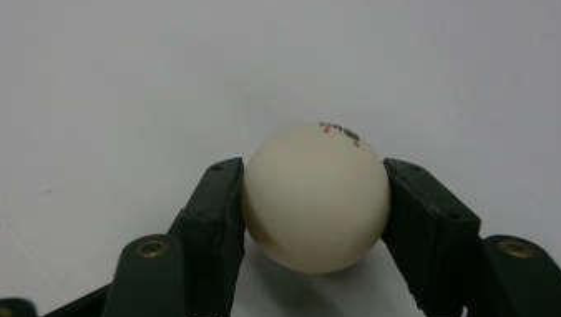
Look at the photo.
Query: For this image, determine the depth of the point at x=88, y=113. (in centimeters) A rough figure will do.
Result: 13 cm.
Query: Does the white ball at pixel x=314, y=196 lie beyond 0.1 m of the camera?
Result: No.
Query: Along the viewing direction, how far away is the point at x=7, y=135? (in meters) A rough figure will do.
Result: 0.13 m.
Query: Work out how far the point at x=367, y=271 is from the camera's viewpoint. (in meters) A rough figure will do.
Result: 0.12 m.
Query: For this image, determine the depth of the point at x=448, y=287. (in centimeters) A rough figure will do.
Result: 7 cm.
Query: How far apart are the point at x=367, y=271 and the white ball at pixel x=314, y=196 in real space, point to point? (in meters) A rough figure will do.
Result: 0.06 m.
